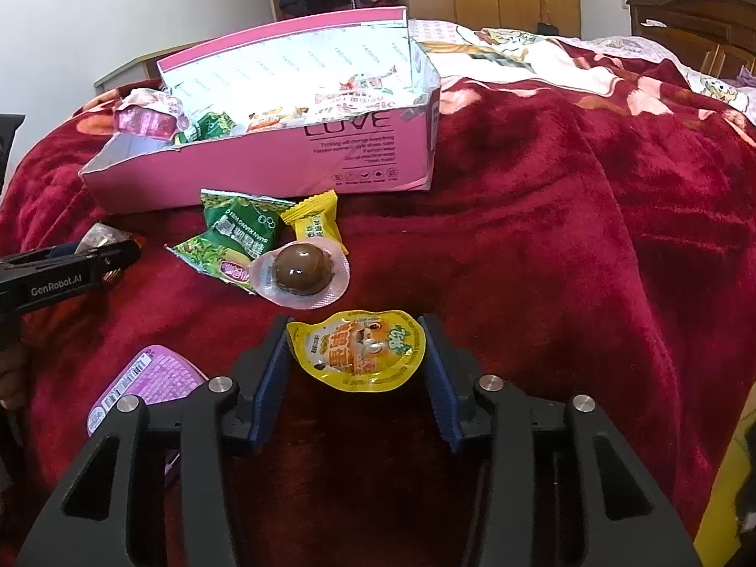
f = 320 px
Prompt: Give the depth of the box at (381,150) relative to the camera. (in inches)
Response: roughly 6.4 inches

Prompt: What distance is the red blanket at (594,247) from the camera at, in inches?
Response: roughly 4.1 inches

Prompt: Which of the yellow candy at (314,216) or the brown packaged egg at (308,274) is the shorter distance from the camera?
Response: the brown packaged egg

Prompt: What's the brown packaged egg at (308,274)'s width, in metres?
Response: roughly 0.031 metres

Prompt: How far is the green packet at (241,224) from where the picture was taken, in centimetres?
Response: roughly 16.3 centimetres

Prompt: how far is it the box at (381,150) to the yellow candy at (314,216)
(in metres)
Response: roughly 0.049 metres

